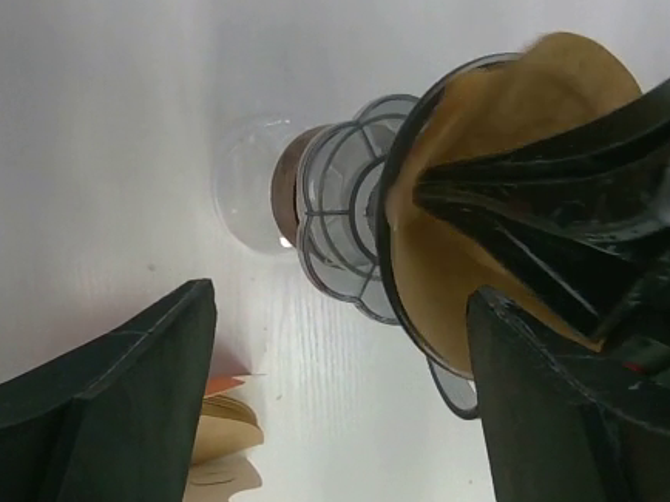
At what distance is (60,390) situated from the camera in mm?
83

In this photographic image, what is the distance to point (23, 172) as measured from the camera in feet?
1.02

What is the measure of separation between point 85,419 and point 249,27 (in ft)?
1.04

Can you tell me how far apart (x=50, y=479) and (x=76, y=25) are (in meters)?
0.30

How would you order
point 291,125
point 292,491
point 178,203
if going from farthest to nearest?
point 292,491 > point 291,125 > point 178,203

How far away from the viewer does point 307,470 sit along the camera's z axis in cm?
41.2

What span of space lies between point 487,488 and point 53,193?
388 millimetres

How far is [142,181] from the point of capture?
339mm

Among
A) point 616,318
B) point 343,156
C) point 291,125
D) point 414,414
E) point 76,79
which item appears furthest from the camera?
point 414,414

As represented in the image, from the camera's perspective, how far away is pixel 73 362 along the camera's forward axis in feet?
0.31

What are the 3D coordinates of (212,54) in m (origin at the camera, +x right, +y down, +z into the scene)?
(-0.072, -0.114, 0.346)

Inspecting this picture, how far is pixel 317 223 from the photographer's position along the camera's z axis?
0.25m

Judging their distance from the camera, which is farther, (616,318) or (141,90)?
(141,90)

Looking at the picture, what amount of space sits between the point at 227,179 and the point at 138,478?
27.6 cm

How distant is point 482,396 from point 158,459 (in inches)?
2.70

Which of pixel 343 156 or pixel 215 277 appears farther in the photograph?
pixel 215 277

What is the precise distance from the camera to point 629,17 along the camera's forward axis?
19.34 inches

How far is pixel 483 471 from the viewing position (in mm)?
484

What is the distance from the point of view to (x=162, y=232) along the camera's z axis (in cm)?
34.8

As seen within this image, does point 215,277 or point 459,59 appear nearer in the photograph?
point 215,277

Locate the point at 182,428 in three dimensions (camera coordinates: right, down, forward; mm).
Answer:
(-31, 36, 123)

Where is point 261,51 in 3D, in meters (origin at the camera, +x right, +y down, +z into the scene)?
(-0.044, -0.121, 0.359)

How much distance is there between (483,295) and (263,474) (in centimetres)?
30.4
